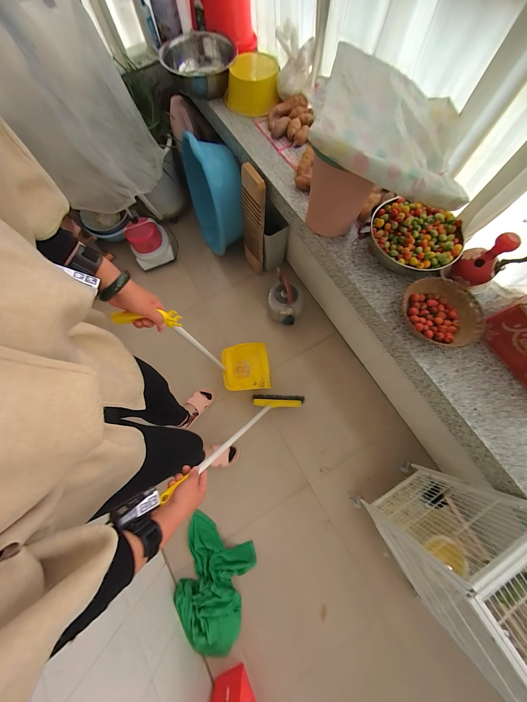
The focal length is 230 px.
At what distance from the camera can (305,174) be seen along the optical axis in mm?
909

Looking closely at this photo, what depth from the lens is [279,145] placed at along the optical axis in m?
1.029

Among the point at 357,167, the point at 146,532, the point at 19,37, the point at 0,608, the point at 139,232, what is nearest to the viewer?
the point at 0,608

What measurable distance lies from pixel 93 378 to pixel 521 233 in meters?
1.038

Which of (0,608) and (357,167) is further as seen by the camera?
(357,167)

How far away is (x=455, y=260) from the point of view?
73.6 cm

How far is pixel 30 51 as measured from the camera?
26.32 inches

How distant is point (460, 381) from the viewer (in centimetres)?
70.6

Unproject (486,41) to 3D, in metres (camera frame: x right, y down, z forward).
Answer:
(0.568, -0.789, 0.584)

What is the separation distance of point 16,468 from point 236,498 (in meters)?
1.187

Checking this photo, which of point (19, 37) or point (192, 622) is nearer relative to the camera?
point (19, 37)

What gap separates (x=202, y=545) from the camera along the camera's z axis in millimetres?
1082

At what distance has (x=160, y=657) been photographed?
33.65 inches

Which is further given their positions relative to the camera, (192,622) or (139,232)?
(139,232)

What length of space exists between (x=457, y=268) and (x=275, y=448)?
1088 millimetres

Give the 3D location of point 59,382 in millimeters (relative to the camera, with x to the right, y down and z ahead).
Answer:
(-175, 27, 197)

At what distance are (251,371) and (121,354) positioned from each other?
801mm

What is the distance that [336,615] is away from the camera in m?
1.011

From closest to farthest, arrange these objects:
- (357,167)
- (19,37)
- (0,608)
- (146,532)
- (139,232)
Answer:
(0,608) < (146,532) < (357,167) < (19,37) < (139,232)

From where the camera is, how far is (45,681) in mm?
543

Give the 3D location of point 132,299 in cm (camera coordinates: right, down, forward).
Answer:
(-25.2, -9.9, 44.0)

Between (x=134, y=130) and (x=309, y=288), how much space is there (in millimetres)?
1084

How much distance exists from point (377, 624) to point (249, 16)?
257.2 cm
